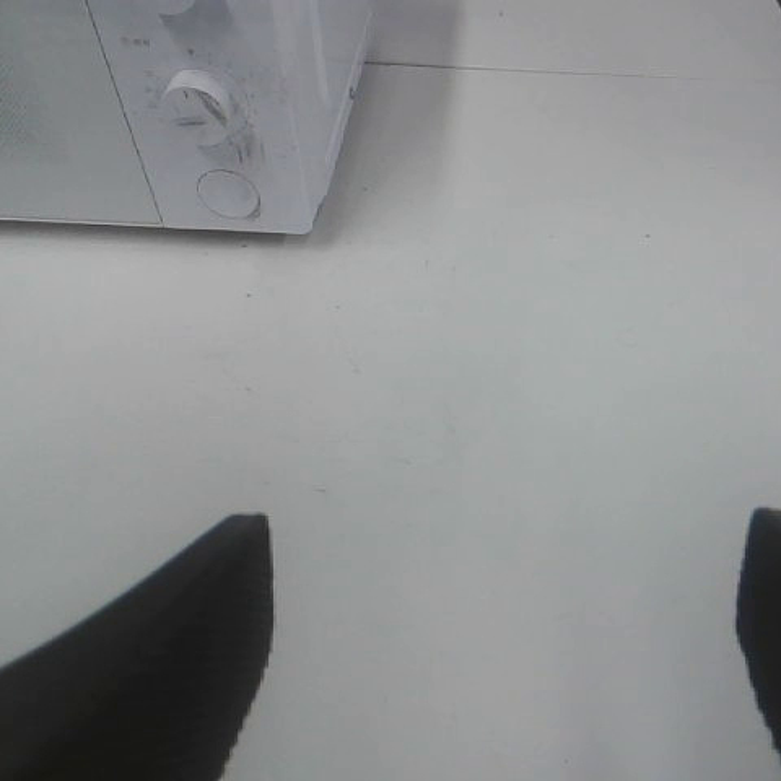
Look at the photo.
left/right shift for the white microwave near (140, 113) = Left by 19.6 cm
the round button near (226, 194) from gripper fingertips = 43.5 cm
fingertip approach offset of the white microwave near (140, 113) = 37.9 cm
